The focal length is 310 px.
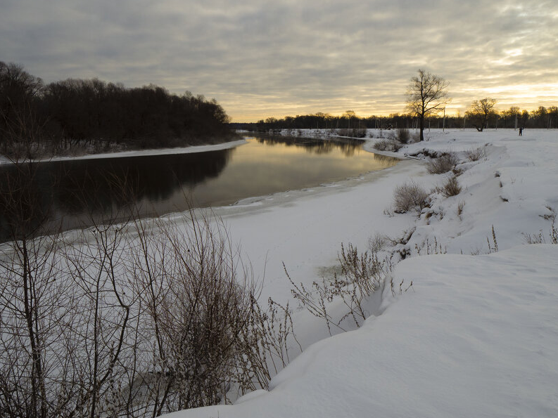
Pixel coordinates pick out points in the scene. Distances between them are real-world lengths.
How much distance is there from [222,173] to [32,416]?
28.4 m

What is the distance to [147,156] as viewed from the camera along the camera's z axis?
49.2 m

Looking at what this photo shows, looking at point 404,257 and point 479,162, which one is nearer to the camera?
point 404,257

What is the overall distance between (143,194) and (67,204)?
4.88m

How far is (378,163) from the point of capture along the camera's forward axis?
3704 centimetres

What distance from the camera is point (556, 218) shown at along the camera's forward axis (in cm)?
786

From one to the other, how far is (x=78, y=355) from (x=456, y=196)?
14047 mm

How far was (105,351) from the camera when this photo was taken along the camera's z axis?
191 inches

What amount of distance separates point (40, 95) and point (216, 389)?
69.7m

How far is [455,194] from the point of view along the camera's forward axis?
1407 cm

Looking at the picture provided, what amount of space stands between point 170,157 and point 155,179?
67.6 feet

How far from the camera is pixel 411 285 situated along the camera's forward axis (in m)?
4.52

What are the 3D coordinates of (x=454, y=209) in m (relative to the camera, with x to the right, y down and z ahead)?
(6.51, -0.07, 11.80)

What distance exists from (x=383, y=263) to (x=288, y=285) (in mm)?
2553

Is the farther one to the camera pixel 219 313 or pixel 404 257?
pixel 404 257

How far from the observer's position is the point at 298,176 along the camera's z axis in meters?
28.2

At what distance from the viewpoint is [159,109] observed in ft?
210

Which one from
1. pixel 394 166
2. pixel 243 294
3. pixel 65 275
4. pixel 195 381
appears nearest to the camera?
pixel 195 381

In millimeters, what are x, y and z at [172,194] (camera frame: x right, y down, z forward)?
(-7495, -1062, 21103)

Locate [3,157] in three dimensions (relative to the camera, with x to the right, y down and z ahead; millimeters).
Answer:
(-3138, -601, 3327)

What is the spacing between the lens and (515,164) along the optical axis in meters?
14.1

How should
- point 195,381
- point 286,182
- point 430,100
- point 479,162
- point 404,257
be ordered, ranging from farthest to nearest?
point 430,100, point 286,182, point 479,162, point 404,257, point 195,381

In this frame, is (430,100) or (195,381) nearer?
(195,381)
